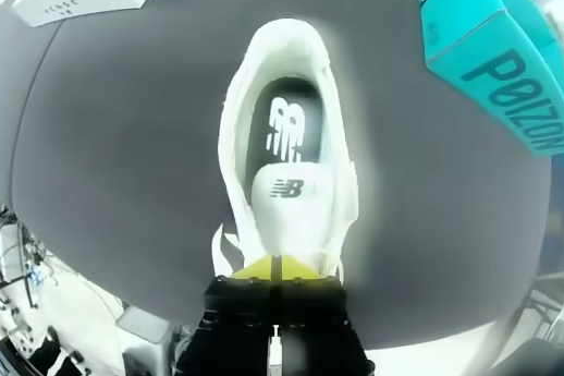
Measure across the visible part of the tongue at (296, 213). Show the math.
Actual size ≈ 4.6 cm
Edges: (252, 207), (329, 219)
Size in the image = √((329 − 252)² + (219 − 207)²) = 78 px
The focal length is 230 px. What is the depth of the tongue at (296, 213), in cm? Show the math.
Depth = focal length × actual size ÷ size in the image = 230 × 4.6 ÷ 78 = 13.6 cm
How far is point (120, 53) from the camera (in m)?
0.214
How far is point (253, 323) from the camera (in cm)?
6.3
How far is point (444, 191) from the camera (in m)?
0.239
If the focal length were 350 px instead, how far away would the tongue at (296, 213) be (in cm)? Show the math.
Depth = focal length × actual size ÷ size in the image = 350 × 4.6 ÷ 78 = 20.6 cm
